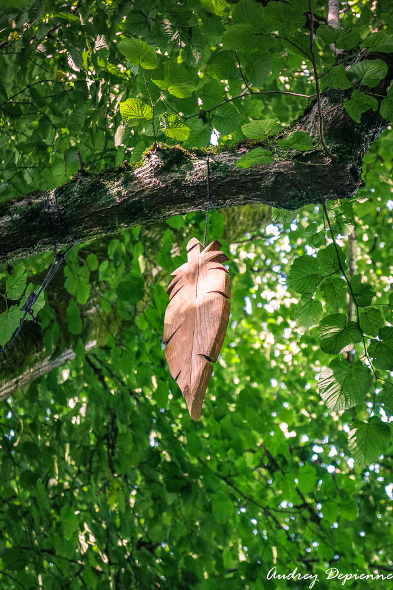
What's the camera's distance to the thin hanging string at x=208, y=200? about 114.8 centimeters
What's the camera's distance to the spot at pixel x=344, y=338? about 124.5 centimeters
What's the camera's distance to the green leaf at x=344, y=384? about 121.1 centimeters
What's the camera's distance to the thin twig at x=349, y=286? about 127.2 centimeters
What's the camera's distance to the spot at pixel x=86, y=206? about 127.1 centimeters
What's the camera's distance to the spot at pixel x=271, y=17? about 110.9 centimeters
